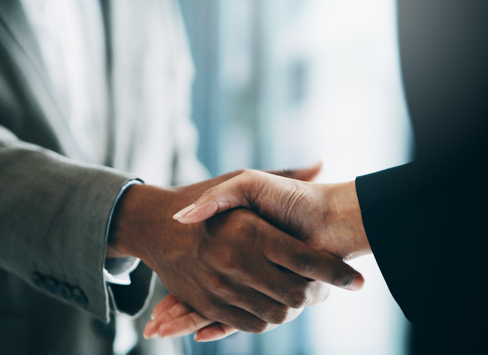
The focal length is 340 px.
1. The shirt cuff or pixel <90, 240>: which one is farther away from the camera?
The shirt cuff
2. Find the distance between pixel <274, 285> and the camera.
214 millimetres
3. Estimate the distance that separates pixel <59, 212> and the shirt cuff located at <120, 264>.
63 millimetres
4. What's the depth of pixel <59, 212> in this frame?
226 millimetres
5. Pixel <27, 125> is how far from the camera?
301 millimetres
